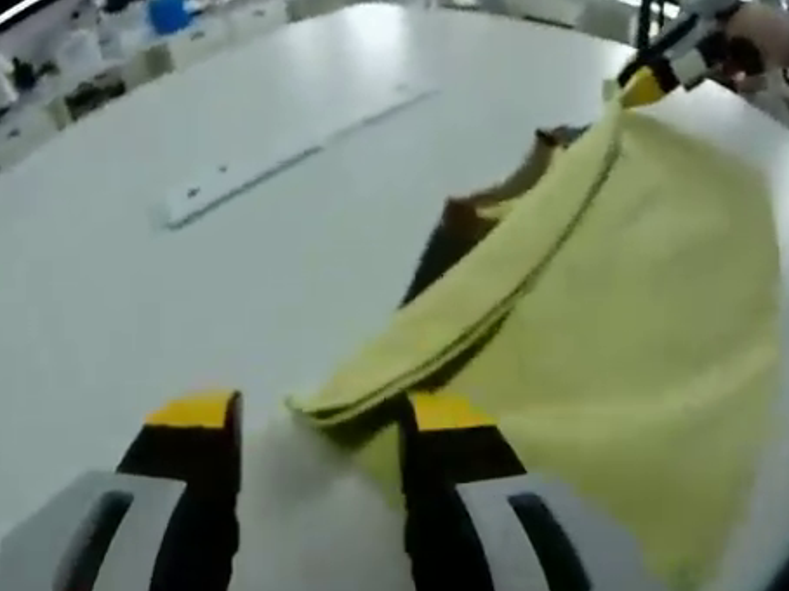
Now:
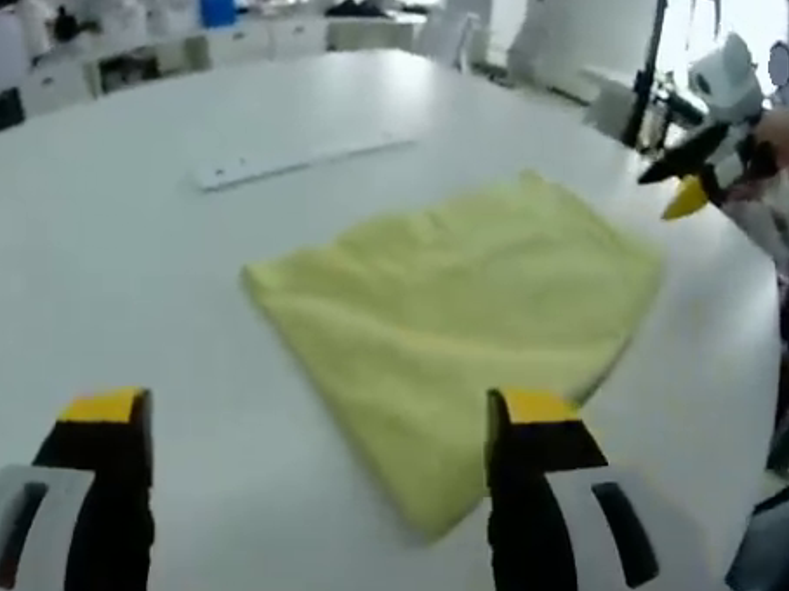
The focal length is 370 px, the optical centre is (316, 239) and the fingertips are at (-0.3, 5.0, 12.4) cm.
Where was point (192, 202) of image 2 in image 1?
[168, 238]
